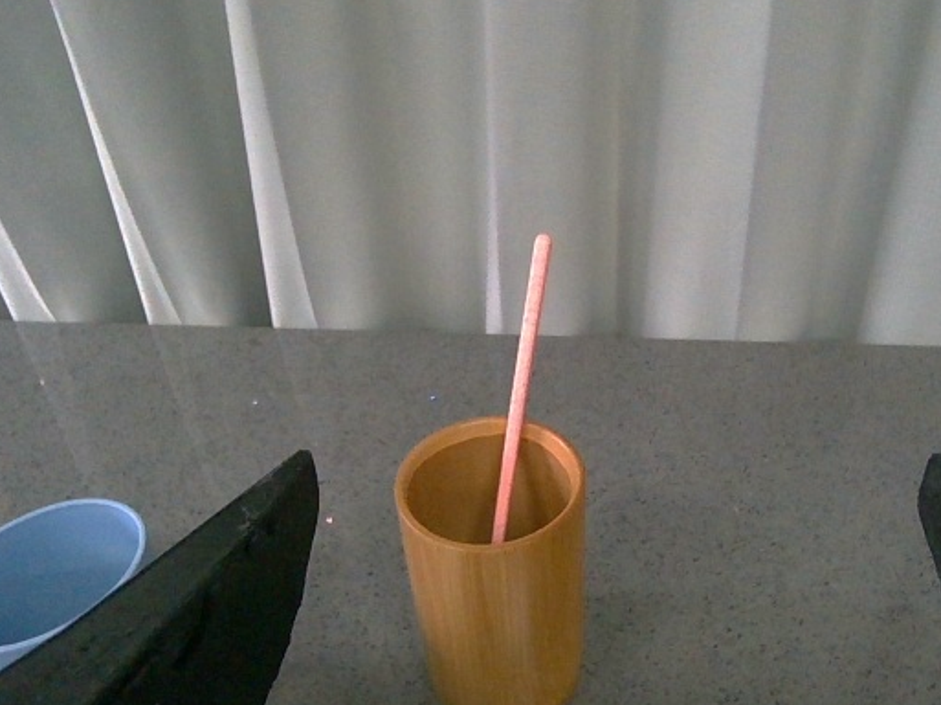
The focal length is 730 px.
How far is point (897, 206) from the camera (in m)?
0.584
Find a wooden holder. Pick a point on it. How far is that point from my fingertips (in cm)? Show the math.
Where the fingertips would meet: pixel (602, 472), depth ≈ 10.0 cm
Wooden holder: pixel (498, 606), depth ≈ 29.9 cm
Forward = object depth - fingertip depth = 29.9 - 10.0 = 19.9 cm
Right of the fingertips ≈ -2.7 cm
Down from the fingertips ≈ 10.0 cm
Distance = √(forward² + right² + down²) = √(19.9² + (-2.7)² + 10.0²) = 22.4 cm
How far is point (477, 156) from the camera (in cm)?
60.0
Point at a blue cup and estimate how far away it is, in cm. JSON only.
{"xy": [41, 570], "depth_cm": 34.2}
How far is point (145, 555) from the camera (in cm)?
32.7
